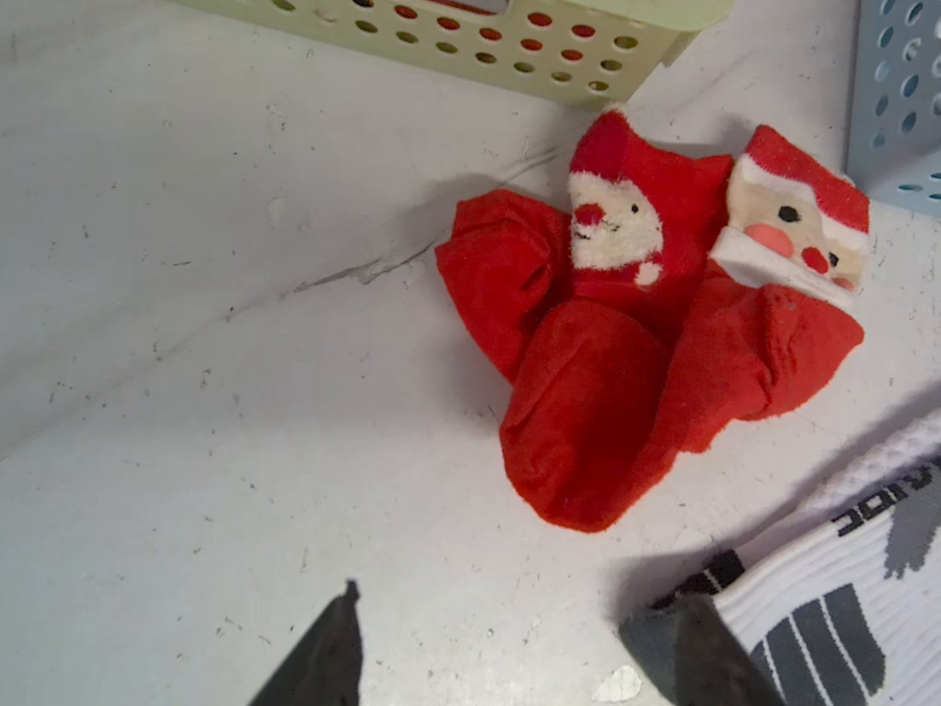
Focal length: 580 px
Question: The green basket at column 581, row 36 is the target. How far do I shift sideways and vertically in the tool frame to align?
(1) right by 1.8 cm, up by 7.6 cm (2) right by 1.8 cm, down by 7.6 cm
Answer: 1

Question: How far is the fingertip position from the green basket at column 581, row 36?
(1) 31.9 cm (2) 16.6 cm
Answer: 2

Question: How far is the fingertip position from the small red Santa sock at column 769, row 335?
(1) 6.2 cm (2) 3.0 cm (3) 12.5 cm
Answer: 3

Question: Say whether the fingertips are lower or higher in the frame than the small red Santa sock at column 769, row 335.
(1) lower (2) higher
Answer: 1

